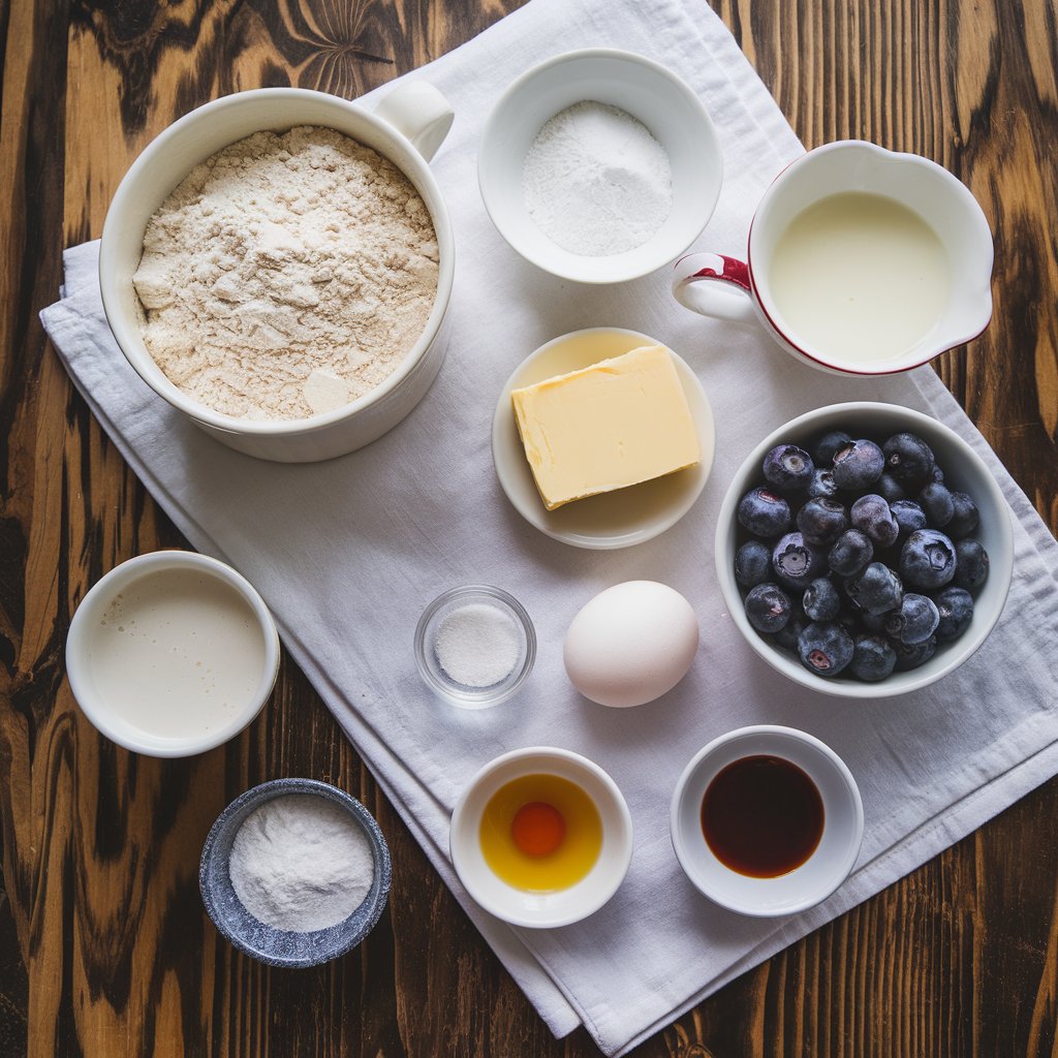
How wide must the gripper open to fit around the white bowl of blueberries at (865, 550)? 11.4 centimeters
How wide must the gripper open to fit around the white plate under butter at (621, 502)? 9.1 centimeters
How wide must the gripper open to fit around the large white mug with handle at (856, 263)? 9.3 centimeters
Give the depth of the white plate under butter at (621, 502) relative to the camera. 60.2 centimeters
